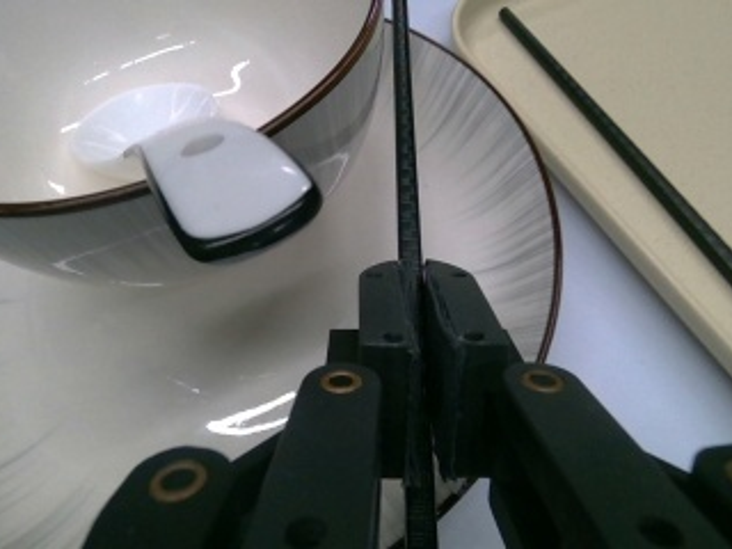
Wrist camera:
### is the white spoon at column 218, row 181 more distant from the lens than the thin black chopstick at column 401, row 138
No

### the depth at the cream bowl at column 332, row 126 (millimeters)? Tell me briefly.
The cream bowl at column 332, row 126 appears at a camera distance of 95 millimeters.

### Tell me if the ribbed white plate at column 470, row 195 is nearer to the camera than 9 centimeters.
No

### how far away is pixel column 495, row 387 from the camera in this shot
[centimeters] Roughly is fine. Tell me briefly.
The depth of pixel column 495, row 387 is 7 centimeters.

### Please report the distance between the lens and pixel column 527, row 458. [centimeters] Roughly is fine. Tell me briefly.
The z-distance from the camera to pixel column 527, row 458 is 6 centimeters.

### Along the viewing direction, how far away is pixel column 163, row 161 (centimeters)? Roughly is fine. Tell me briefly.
Relative to the camera, pixel column 163, row 161 sits at a depth of 7 centimeters.

